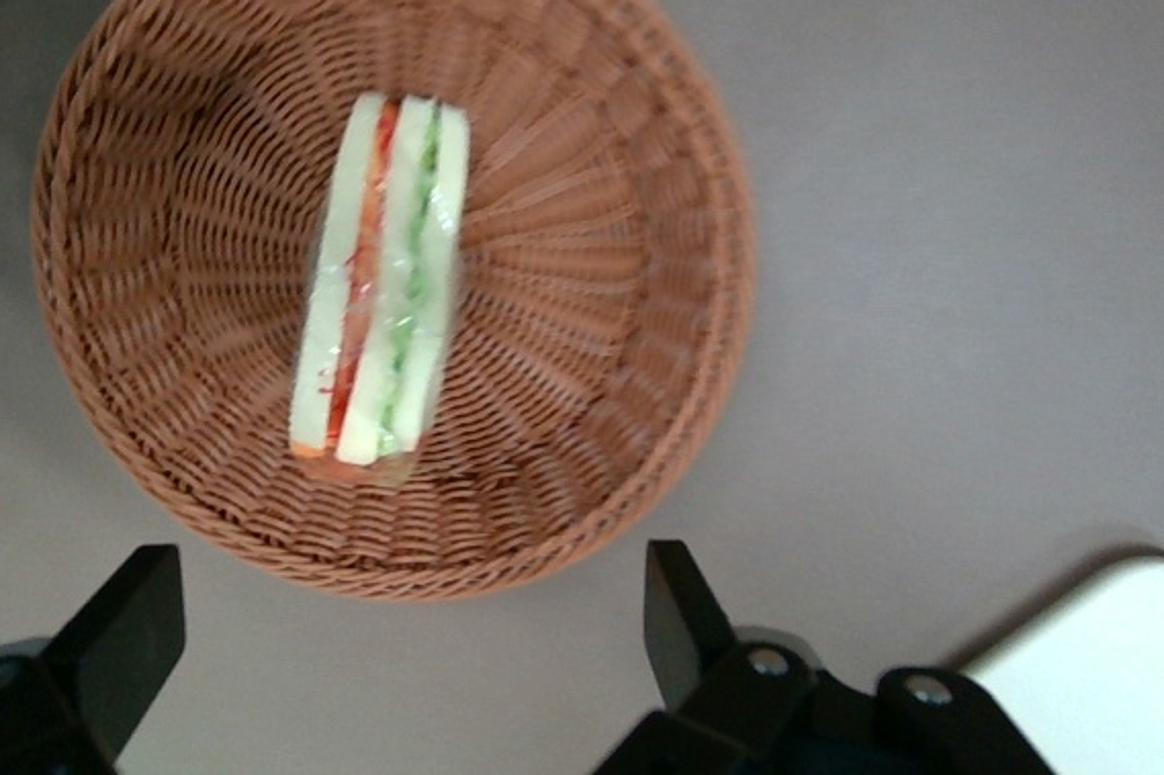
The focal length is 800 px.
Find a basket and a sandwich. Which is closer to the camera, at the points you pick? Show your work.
Basket: pixel (602, 203), depth: about 34.5 cm
Sandwich: pixel (383, 279), depth: about 28.5 cm
Compare the depths: 28.5 < 34.5
Closer: sandwich
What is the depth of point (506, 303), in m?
0.358
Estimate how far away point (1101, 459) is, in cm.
37.2
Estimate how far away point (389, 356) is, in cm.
27.2
